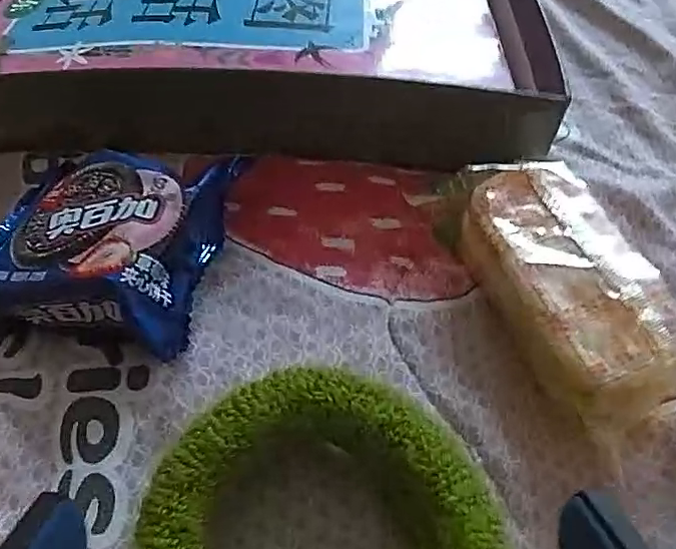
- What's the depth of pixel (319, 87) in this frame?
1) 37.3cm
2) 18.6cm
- 2)
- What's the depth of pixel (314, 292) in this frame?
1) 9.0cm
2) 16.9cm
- 2)
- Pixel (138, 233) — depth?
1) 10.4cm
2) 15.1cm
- 2)
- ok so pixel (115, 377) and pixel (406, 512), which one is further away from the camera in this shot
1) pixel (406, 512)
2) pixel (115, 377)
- 2)
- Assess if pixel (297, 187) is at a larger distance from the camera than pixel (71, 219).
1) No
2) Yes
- 2)
